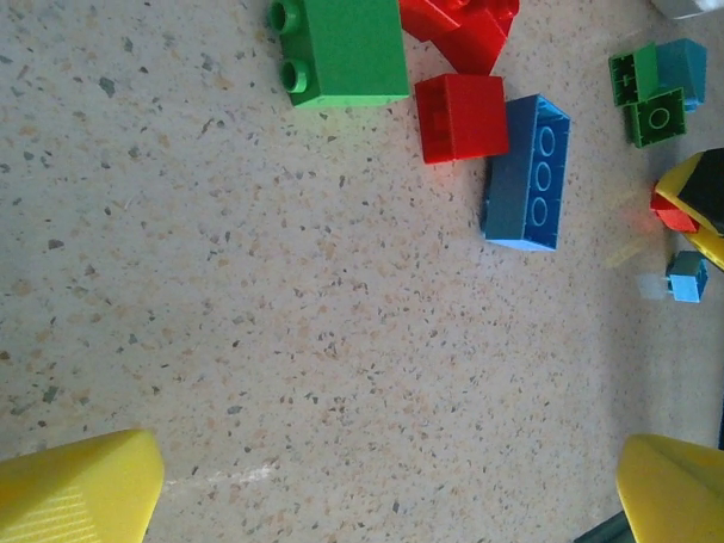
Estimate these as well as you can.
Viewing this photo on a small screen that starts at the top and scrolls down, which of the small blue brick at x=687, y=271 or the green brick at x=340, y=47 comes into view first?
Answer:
the green brick
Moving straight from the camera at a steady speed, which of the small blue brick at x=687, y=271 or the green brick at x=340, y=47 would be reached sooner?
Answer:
the green brick
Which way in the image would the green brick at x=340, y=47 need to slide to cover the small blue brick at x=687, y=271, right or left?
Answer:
right
